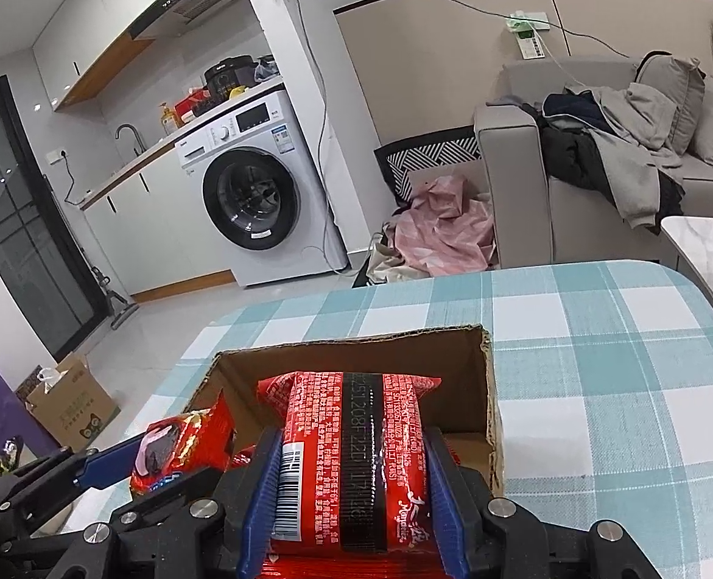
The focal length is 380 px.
Pixel (67,191) to pixel (247,79), how far, in feet? Reply in plain English. -> Just about 6.1 ft.
So how far away from us is pixel (59,487) in this picture, in feet? Reply in plain English. -> The camera is 0.4 ft from pixel (59,487).
How far from the camera would you say pixel (590,347) is, in feet? Reply in plain English. -> I'd estimate 1.1 ft.
For this image, determine the depth of pixel (231,55). I need it in feet. Reply in plain English. -> 7.1 ft or so.
Pixel (67,191) nearer to the lens than pixel (247,79)? -> nope
Compute the depth of pixel (251,414) in camera coordinates. I need it in feet. Reply in plain English. -> Looks like 1.0 ft.
